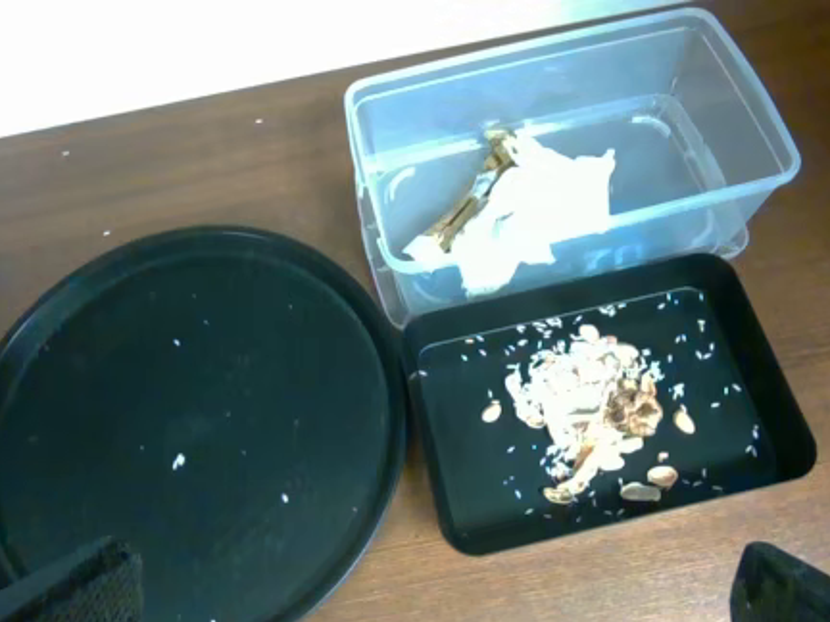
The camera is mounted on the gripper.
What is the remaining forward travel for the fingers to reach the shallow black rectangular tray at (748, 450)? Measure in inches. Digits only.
12.8
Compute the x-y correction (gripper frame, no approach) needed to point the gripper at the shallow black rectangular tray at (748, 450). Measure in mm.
right: 237 / down: 197
